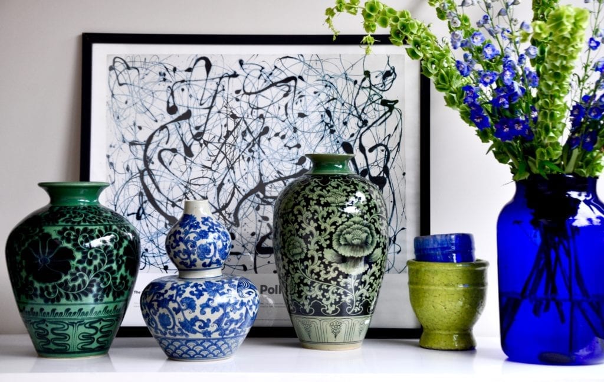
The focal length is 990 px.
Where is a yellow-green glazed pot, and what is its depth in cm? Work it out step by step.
Pixel: (447, 301)
Edges: (447, 262), (448, 349)
Apparent span = √((448 − 447)² + (349 − 262)²) = 87 px
True span ≈ 14.3 cm
Depth = focal length × true span ÷ apparent span = 990 × 14.3 ÷ 87 = 162.7 cm
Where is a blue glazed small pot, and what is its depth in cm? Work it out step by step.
Pixel: (445, 248)
Edges: (414, 248), (473, 248)
Apparent span = 473 − 414 = 59 px
True span ≈ 9.8 cm
Depth = focal length × true span ÷ apparent span = 990 × 9.8 ÷ 59 = 164.4 cm
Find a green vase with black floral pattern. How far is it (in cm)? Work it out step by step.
Pixel: (331, 252)
Edges: (331, 154), (331, 348)
Apparent span = 348 − 154 = 194 px
True span ≈ 31.5 cm
Depth = focal length × true span ÷ apparent span = 990 × 31.5 ÷ 194 = 160.7 cm
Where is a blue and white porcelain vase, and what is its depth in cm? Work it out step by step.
Pixel: (199, 293)
Edges: (197, 201), (201, 359)
Apparent span = √((201 − 197)² + (359 − 201)²) = 158 px
True span ≈ 24.7 cm
Depth = focal length × true span ÷ apparent span = 990 × 24.7 ÷ 158 = 154.8 cm
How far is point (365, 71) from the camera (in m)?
1.792
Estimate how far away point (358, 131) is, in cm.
179.2
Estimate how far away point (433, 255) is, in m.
1.631
